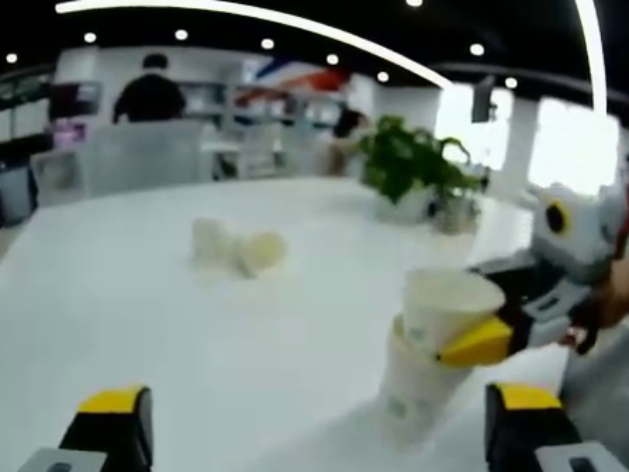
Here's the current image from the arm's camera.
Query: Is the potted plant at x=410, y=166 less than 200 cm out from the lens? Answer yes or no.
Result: Yes
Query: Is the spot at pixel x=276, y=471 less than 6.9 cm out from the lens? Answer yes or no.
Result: No
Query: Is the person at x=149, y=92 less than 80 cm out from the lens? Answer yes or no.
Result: No
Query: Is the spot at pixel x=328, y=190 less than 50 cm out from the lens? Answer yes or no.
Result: No
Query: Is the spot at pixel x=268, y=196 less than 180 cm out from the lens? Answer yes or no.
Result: Yes
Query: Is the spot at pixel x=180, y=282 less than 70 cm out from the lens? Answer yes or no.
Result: Yes
